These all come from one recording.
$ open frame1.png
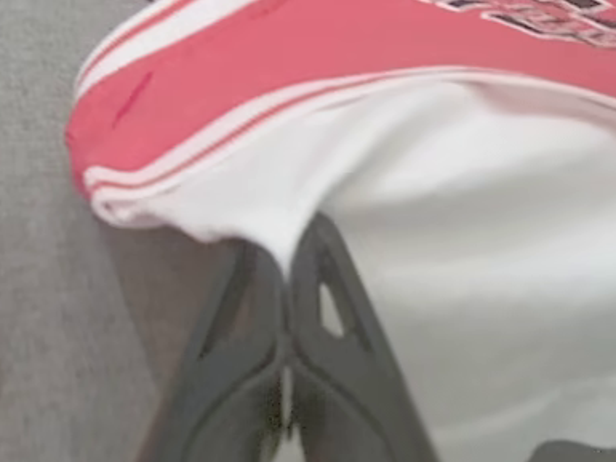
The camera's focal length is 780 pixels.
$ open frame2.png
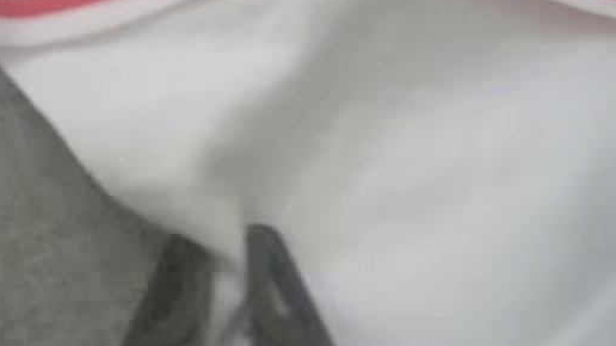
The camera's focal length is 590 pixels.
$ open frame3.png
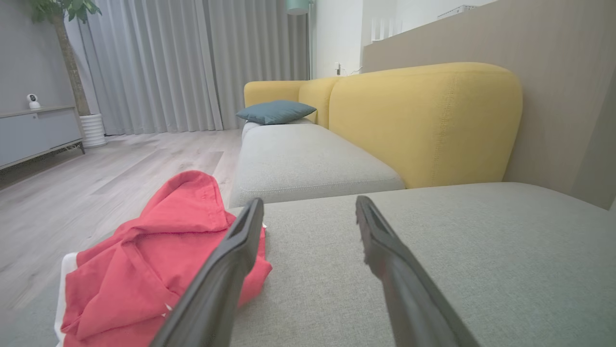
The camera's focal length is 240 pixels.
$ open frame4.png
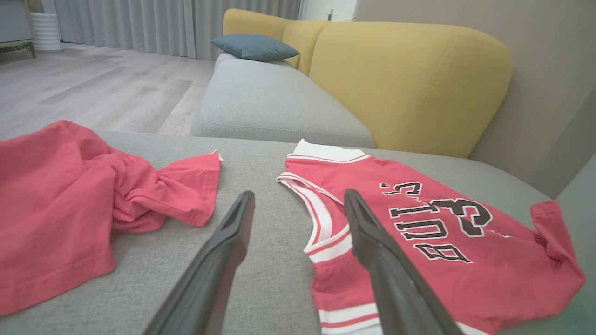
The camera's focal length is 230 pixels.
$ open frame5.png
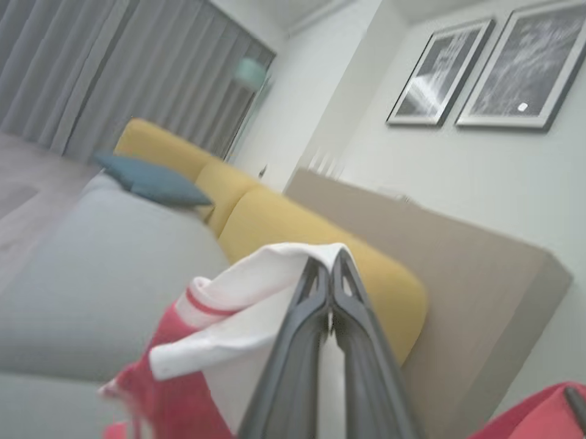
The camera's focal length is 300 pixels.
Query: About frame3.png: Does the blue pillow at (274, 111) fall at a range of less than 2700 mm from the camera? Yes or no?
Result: Yes
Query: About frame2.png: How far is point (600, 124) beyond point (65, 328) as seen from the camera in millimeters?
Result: 63 mm
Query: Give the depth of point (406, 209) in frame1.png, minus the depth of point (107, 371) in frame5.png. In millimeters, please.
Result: -407 mm
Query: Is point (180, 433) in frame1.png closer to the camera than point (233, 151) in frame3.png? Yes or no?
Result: Yes
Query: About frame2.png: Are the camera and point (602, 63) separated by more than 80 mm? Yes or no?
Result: Yes
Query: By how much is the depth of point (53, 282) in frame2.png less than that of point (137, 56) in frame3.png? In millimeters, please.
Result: 3026 mm
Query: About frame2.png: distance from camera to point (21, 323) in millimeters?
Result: 79 mm
